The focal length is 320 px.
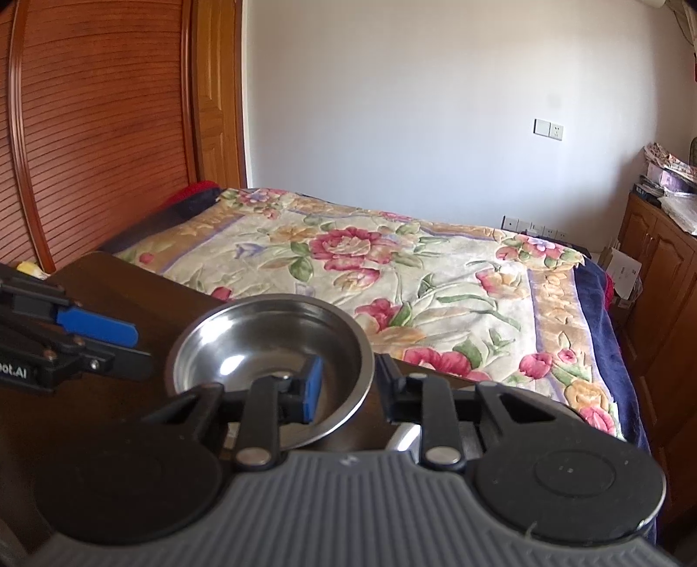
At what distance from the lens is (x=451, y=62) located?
4.608ft

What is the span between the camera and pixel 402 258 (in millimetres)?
958

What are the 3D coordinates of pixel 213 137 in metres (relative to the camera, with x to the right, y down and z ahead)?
(-0.903, -0.987, 1.845)

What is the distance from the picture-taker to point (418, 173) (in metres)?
1.818

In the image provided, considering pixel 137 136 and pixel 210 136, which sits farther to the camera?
pixel 210 136

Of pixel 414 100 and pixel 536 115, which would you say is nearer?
pixel 536 115

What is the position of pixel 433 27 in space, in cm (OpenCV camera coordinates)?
(46.5, -143.6, 132.1)

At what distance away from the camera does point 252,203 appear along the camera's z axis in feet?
4.053

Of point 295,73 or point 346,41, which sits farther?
point 295,73

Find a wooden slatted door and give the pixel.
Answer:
(87,131)

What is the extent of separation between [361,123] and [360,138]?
0.330 feet

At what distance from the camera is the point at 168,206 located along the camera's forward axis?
1.037 m

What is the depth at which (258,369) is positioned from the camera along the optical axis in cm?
19.3

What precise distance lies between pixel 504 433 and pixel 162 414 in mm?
80

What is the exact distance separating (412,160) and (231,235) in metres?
1.235

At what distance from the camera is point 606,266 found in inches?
53.83

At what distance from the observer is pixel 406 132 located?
1.718 metres

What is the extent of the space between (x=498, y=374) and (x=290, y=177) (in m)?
1.968
